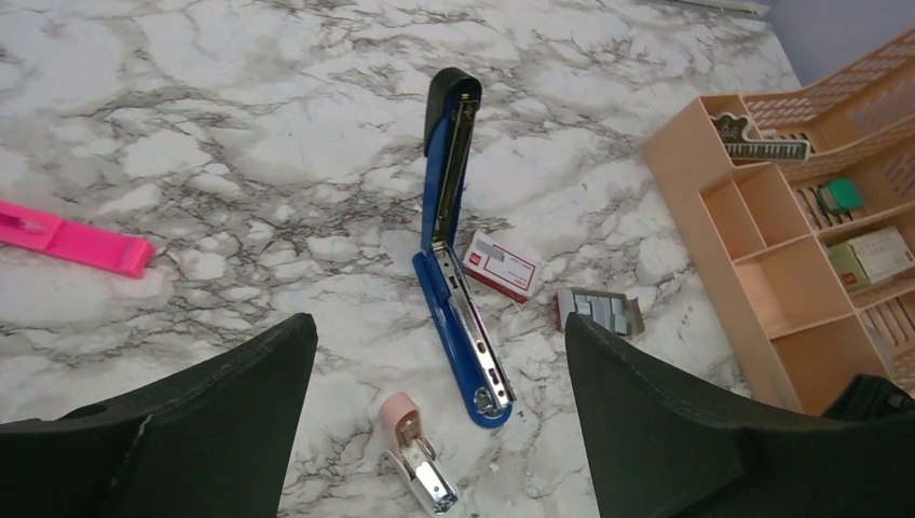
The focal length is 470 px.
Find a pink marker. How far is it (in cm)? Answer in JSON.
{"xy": [76, 240], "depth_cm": 30.9}
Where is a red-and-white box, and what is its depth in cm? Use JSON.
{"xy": [502, 266], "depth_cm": 40.4}
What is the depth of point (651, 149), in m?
0.526
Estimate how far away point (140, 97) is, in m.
0.366
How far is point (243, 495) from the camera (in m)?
0.098
